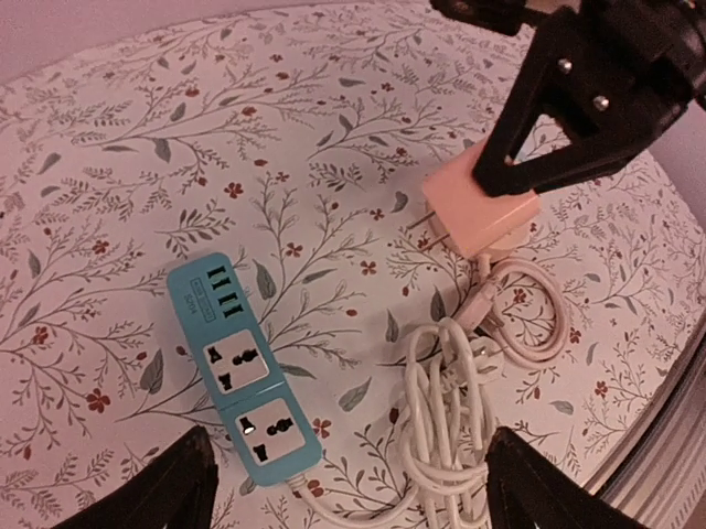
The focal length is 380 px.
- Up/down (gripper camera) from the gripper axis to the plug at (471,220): up
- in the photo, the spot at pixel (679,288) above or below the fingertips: above
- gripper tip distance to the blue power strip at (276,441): 13.7 centimeters
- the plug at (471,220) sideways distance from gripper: right by 5.1 centimeters
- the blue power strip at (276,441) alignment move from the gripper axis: left by 4.5 centimeters and down by 10.1 centimeters
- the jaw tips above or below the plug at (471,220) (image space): below
